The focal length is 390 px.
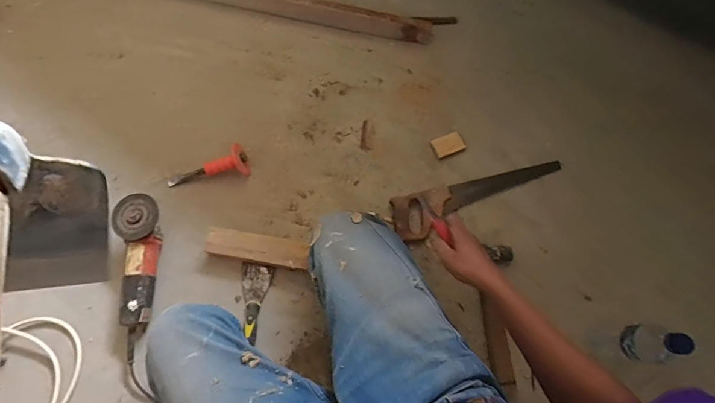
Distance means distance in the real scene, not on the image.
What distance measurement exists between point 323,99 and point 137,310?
647 millimetres

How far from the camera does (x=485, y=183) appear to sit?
94.0 cm

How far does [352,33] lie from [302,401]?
2.949 ft

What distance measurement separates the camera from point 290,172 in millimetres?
948

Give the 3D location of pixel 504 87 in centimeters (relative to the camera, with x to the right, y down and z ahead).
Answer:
(44.8, -34.7, 118.1)

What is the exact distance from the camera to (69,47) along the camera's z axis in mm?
1043

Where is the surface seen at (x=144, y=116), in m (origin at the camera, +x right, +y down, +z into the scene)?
(-0.541, -0.216, 0.983)

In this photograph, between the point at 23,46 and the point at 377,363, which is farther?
the point at 23,46

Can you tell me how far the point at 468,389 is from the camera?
50.9cm

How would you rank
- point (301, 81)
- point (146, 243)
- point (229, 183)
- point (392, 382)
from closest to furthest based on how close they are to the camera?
point (392, 382)
point (146, 243)
point (229, 183)
point (301, 81)

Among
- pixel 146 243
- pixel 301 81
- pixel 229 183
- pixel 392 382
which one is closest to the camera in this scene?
pixel 392 382

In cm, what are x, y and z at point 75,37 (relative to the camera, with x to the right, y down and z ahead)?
(-76.8, -44.7, 105.3)

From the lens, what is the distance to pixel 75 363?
802 millimetres

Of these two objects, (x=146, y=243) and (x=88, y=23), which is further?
(x=88, y=23)

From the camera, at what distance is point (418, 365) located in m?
0.525

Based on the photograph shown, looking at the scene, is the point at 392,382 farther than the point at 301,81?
No

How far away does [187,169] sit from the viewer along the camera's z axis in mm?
953

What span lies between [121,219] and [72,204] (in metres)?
0.437

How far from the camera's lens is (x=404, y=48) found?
104.4 centimetres

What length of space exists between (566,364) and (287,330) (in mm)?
536

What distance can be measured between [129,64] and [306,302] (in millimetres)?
799

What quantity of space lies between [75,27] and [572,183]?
1.366m

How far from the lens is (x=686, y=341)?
1.995 feet
